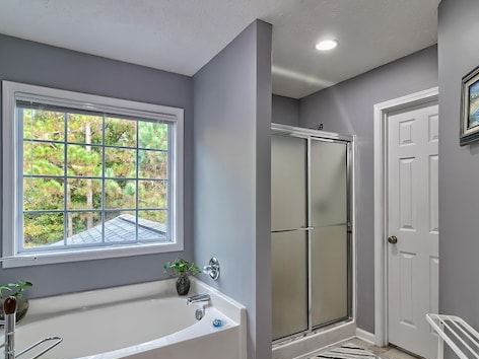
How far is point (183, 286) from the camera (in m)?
2.61
